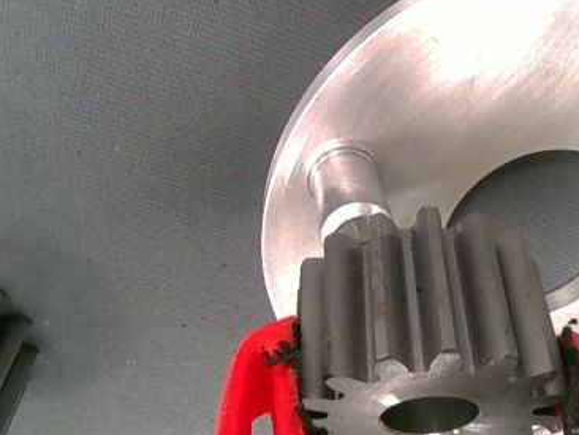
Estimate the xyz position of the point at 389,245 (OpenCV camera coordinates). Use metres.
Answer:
(0.015, 0.004, 0.090)

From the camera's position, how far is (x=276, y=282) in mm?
154

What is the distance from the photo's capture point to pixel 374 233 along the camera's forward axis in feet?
0.304

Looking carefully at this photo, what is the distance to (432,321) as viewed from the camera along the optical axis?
80mm

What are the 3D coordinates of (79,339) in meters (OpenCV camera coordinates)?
(-0.054, 0.032, 0.169)

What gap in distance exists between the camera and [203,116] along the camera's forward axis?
0.451ft

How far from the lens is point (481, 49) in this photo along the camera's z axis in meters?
0.124

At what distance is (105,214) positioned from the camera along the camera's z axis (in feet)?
0.491

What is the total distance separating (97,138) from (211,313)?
5.5cm

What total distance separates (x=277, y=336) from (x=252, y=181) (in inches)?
2.43

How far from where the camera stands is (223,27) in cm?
12.7

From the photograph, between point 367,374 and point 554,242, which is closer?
point 367,374

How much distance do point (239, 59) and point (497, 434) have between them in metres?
0.088

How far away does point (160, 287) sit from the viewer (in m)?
0.162

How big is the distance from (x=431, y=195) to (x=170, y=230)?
63 millimetres

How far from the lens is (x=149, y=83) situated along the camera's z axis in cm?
13.3

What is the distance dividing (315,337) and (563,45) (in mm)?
83

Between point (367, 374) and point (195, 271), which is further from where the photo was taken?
point (195, 271)

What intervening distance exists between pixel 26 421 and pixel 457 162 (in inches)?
5.48

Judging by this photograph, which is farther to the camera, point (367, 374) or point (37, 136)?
point (37, 136)

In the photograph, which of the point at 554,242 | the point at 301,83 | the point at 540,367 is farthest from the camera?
the point at 554,242

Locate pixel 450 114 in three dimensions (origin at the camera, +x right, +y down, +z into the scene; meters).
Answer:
(0.035, -0.022, 0.131)

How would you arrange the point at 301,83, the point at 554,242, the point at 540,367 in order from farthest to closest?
the point at 554,242
the point at 301,83
the point at 540,367
